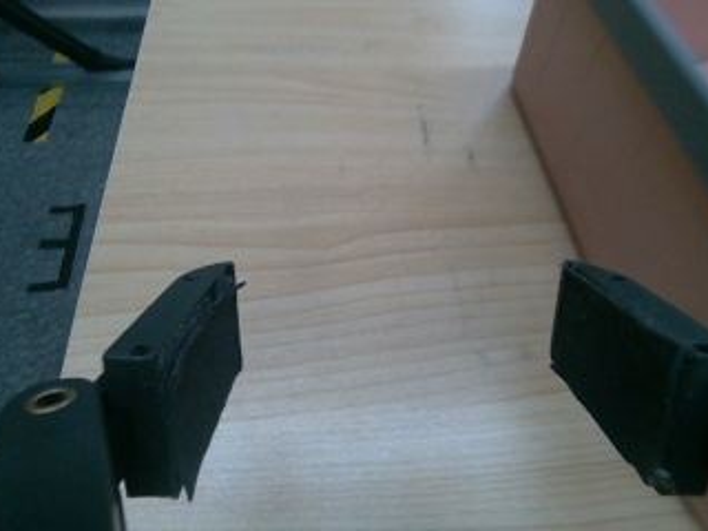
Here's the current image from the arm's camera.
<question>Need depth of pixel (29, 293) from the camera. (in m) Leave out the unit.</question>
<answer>0.952</answer>
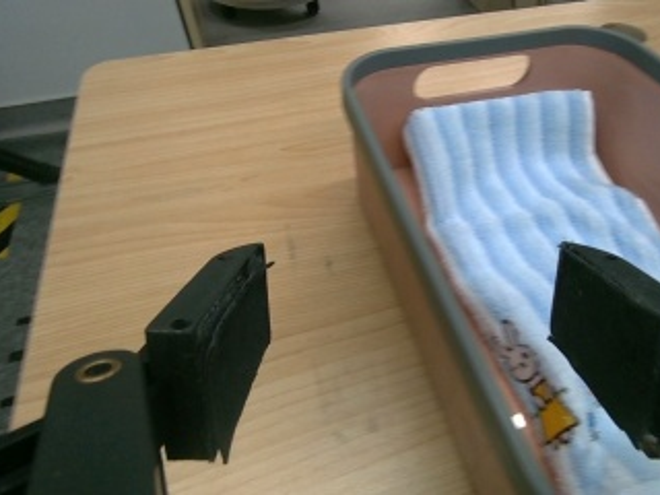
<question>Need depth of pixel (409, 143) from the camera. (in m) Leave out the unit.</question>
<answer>0.292</answer>
